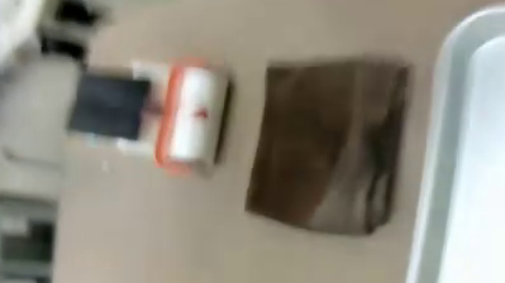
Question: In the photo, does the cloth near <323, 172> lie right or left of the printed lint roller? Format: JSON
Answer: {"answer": "right"}

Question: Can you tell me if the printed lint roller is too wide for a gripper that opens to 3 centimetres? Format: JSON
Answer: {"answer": true}

